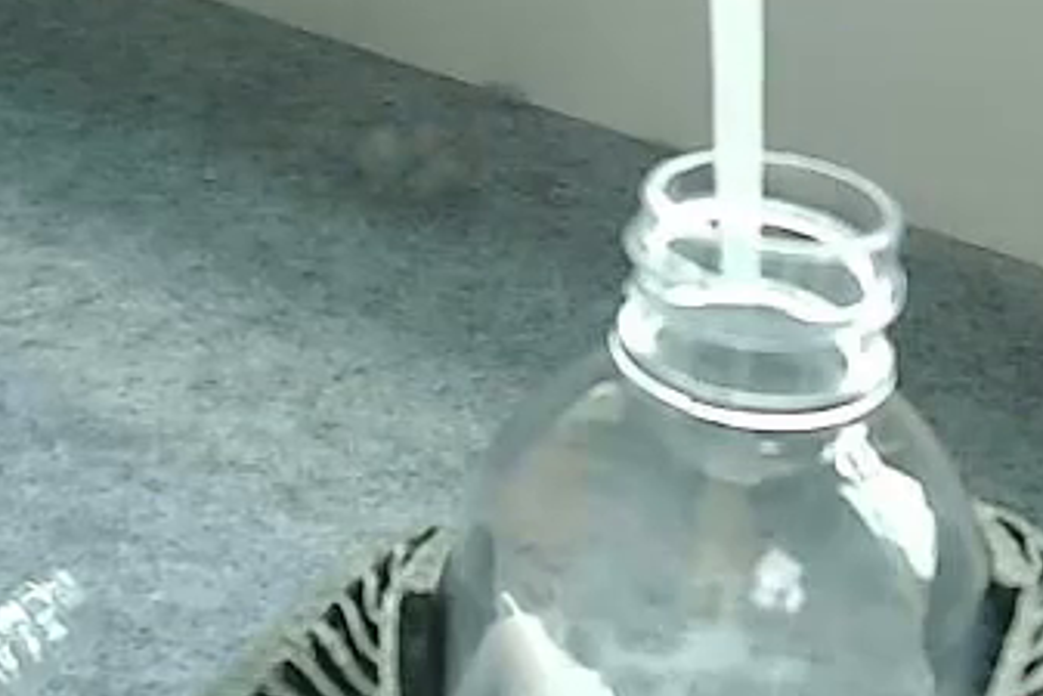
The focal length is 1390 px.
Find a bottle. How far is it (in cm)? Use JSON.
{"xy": [719, 573], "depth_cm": 10.8}
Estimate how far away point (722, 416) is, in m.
0.11
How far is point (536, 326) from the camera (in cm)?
39.3
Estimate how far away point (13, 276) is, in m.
0.37
